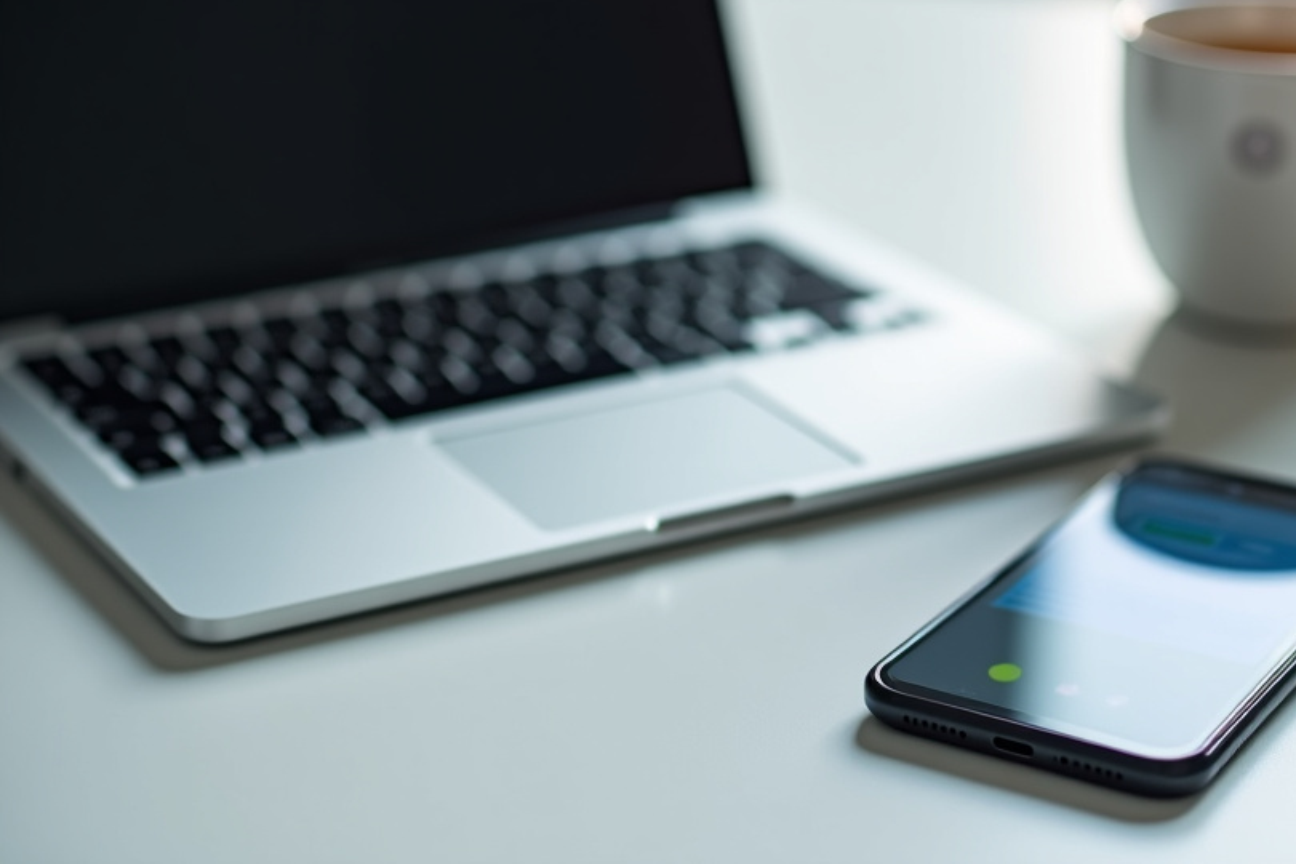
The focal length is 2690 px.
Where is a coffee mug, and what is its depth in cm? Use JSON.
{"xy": [1284, 141], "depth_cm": 76.4}
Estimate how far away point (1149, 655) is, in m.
0.609
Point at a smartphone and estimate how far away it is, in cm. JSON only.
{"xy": [1151, 624], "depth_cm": 62.2}
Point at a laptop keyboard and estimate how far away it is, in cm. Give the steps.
Pixel: (436, 352)
Edges: (56, 399), (908, 314)
Size in pixels = sqrt((908 - 56)**2 + (399 - 314)**2) = 856 px
Physical size ~ 23.8 cm
Distance from the camera = focal length * physical size / size in pixels = 2690 * 23.8 / 856 = 74.8 cm
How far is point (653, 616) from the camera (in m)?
0.641
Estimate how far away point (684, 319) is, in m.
0.774
